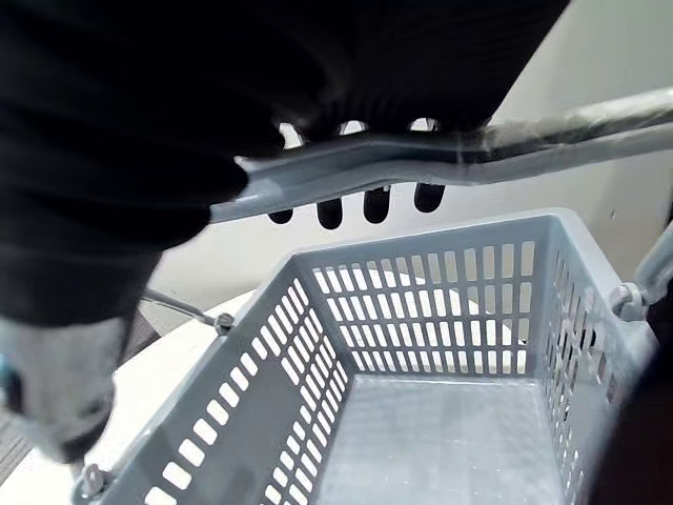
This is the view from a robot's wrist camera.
Would you say the spot at pixel (120, 341) is behind the spot at pixel (352, 395), depth-wise, from the camera's view?
No

What's the depth of the spot at pixel (141, 268) in this frame? Round it.
The camera is 7 cm from the spot at pixel (141, 268).

So how far away from us is the spot at pixel (617, 63) in this picture? Round it.
I'd estimate 37 cm.

Tell me how far into the scene the handle seen at (421, 157) sits, measured from the camera. Round it.
Close to 9 cm.

